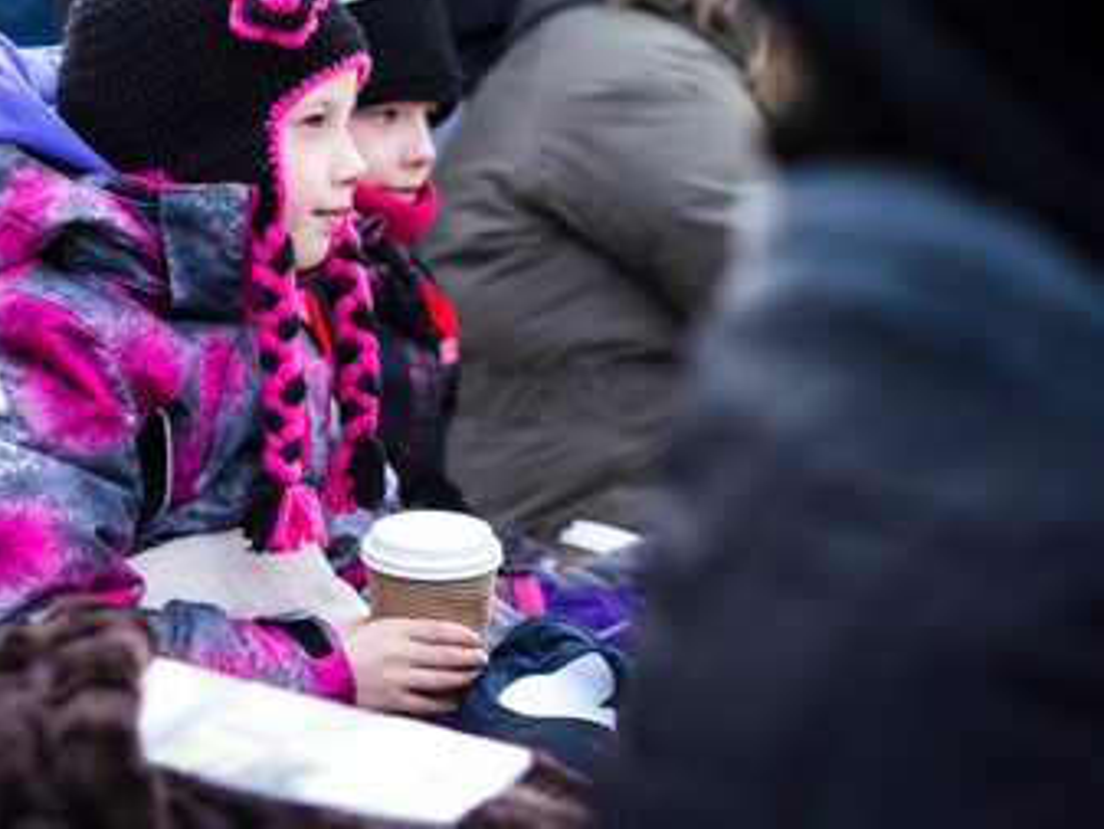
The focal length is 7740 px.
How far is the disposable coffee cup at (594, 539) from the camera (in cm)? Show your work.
Edges: (561, 555), (640, 535)
Physical size ~ 5.9 cm
Apparent size = sqrt((640 - 561)**2 + (555 - 535)**2) = 81 px
Depth = focal length * physical size / apparent size = 7740 * 5.9 / 81 = 563.8 cm
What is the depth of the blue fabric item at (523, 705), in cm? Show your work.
Edges: (466, 689), (612, 742)
Physical size ~ 10.1 cm
Apparent size = sqrt((612 - 466)**2 + (742 - 689)**2) = 155 px
Depth = focal length * physical size / apparent size = 7740 * 10.1 / 155 = 504.3 cm
